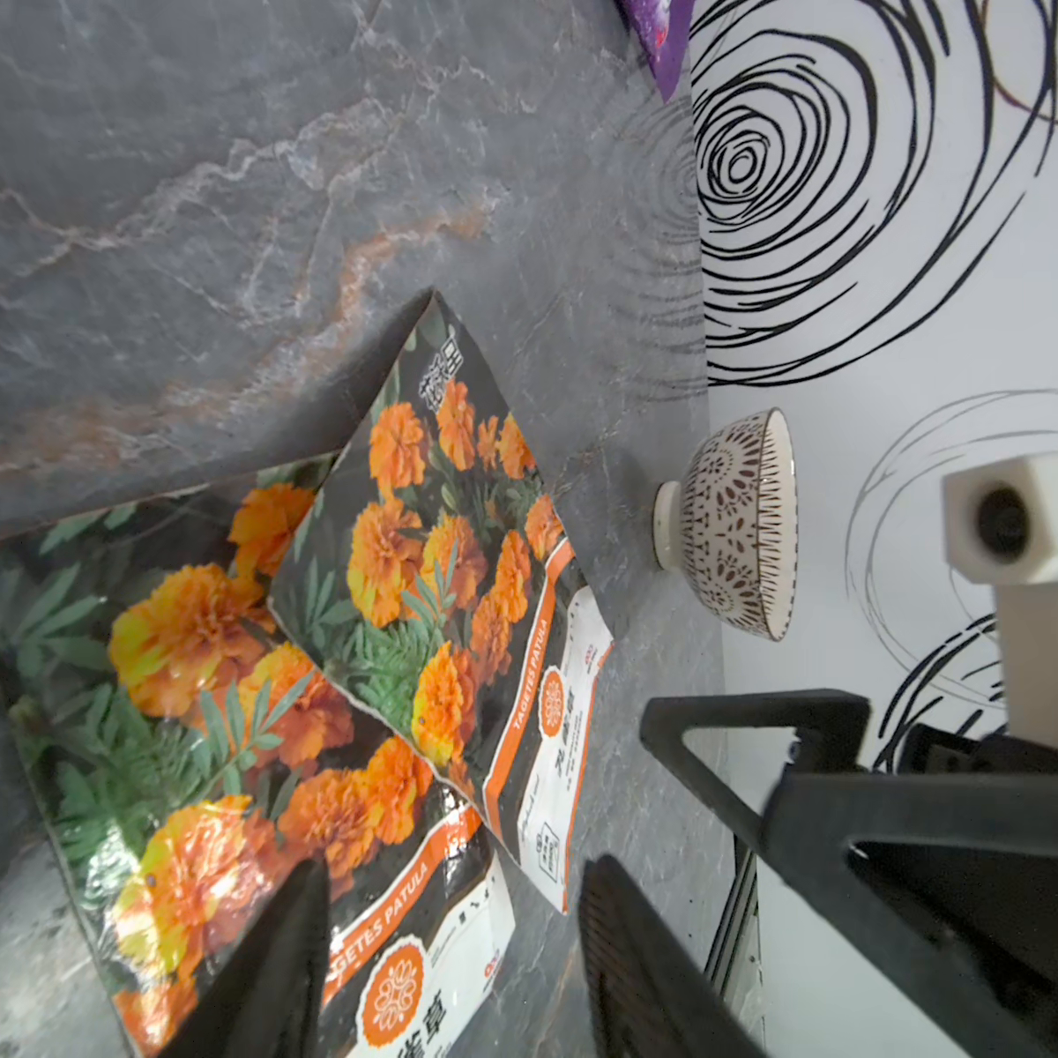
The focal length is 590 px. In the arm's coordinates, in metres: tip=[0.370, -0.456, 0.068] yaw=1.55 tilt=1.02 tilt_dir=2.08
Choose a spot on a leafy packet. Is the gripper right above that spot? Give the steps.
Leafy packet: at (209, 769)
Where the gripper would land: (250, 786)
Offset right in the picture ≈ -0.009 m
Offset up in the picture ≈ 0.006 m
Picture right, in the arm's axes = (cos(yaw), sin(yaw)) = (cos(1.55), sin(1.55)) = (0.021, 1.000)
Picture up, in the arm's axes = (-sin(yaw), cos(yaw)) = (-1.000, 0.021)
Move = offset right · picture right + offset up · picture up = -0.009 · (0.021, 1.000) + 0.006 · (-1.000, 0.021) = (-0.006, -0.009) m
New position = tip + move = (0.370, -0.456) + (-0.006, -0.009) = (0.364, -0.465) m
Length of the move = √((-0.006)² + (-0.009)²) = 0.011 m
Lined up (within 0.02 m)? 0.011 < 0.02, so yes
